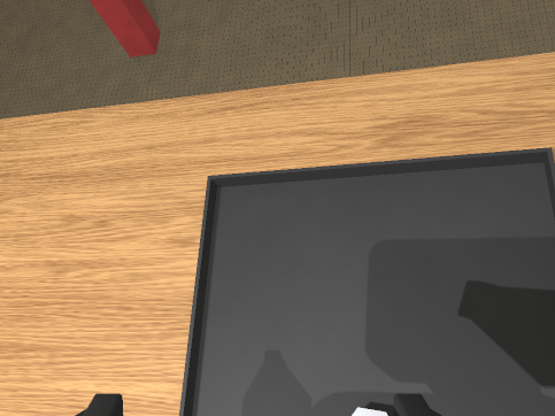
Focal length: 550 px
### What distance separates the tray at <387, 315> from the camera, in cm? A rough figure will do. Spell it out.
Thirty-three centimetres

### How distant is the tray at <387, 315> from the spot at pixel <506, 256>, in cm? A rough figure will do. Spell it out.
Eight centimetres

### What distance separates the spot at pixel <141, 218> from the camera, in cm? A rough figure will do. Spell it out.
Forty-one centimetres

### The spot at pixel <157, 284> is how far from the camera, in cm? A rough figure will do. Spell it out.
Thirty-eight centimetres

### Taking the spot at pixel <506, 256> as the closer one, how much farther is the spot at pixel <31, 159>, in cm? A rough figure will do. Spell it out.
Thirteen centimetres

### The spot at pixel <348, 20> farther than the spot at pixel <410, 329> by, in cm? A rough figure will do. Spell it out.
One hundred twenty-one centimetres

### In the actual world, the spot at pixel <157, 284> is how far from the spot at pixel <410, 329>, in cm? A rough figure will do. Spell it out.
Seventeen centimetres

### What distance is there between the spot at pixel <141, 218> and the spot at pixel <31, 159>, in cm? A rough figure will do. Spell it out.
Thirteen centimetres

